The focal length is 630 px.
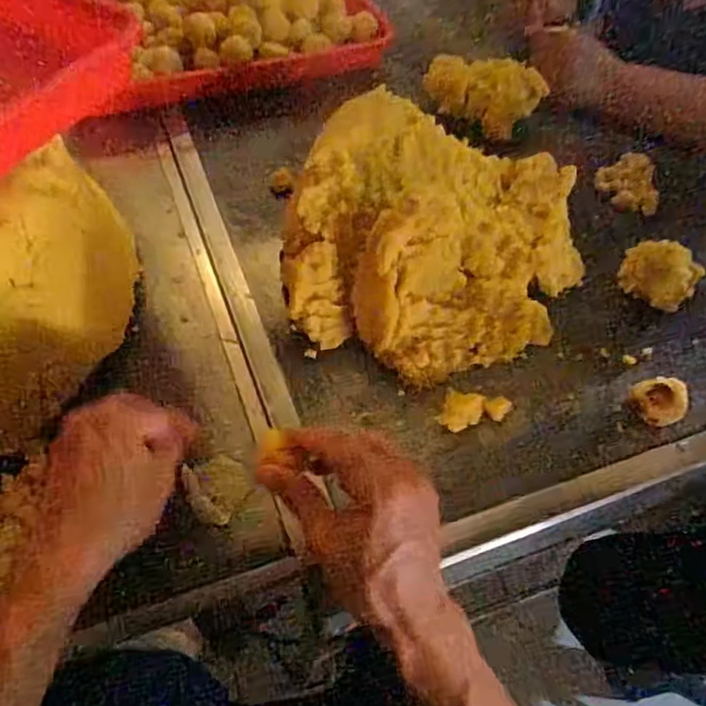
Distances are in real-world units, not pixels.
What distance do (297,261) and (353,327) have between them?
0.238 feet

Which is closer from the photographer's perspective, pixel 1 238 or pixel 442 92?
pixel 1 238

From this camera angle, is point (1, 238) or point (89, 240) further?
point (89, 240)

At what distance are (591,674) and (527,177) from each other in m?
0.907

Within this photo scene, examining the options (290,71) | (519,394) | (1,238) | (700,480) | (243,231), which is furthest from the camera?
(700,480)

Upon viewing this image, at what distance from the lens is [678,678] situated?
3.231 ft

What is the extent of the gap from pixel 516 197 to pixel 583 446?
239 mm

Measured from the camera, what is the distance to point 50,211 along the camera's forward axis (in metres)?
0.445

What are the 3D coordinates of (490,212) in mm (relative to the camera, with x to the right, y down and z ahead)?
(128, -130, 586)

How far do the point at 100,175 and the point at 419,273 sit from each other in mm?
337

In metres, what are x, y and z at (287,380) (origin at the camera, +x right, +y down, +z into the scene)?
(-0.054, 0.023, 0.519)

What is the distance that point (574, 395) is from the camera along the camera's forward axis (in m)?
0.525

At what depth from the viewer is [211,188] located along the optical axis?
25.35 inches

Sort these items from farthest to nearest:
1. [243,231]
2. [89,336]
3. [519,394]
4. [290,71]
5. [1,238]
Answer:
[290,71], [243,231], [519,394], [89,336], [1,238]

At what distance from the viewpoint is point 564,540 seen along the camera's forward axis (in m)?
1.049

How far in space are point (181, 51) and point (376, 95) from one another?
0.263m

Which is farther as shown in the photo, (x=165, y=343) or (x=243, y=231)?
(x=243, y=231)

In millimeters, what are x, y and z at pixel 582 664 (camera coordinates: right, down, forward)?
(397, 540, 1092)

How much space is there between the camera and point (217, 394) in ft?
1.674

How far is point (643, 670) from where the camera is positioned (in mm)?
1032

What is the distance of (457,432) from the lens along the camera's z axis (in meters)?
0.500

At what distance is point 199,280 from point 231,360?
0.093 m

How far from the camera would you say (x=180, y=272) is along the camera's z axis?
576 millimetres
